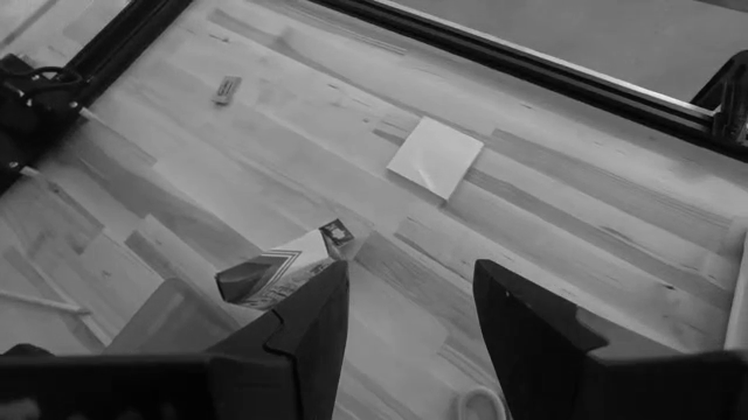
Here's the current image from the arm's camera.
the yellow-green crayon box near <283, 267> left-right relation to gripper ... left
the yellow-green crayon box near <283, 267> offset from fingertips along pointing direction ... 186 mm
